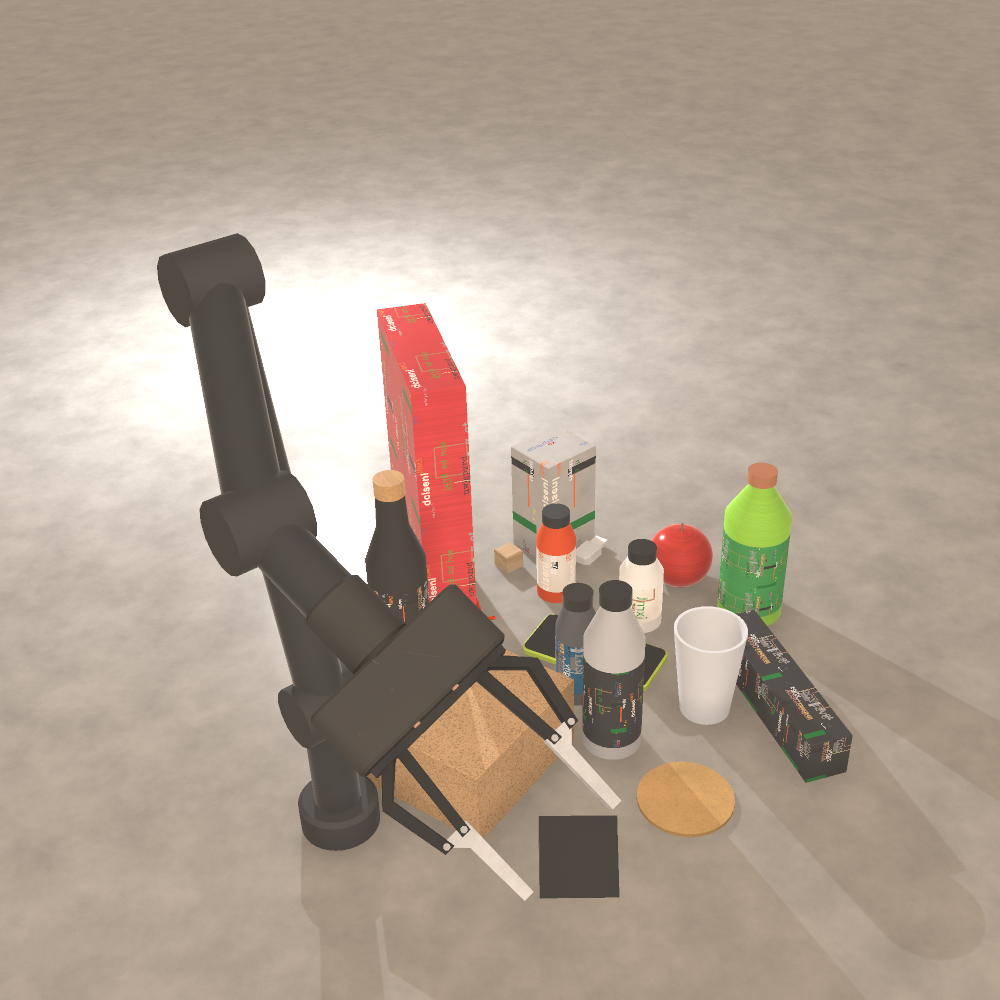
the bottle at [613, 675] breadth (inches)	2.1
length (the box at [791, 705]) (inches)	6.1
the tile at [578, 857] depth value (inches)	31.6
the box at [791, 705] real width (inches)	2.4
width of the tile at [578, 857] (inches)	2.0
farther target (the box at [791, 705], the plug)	plug
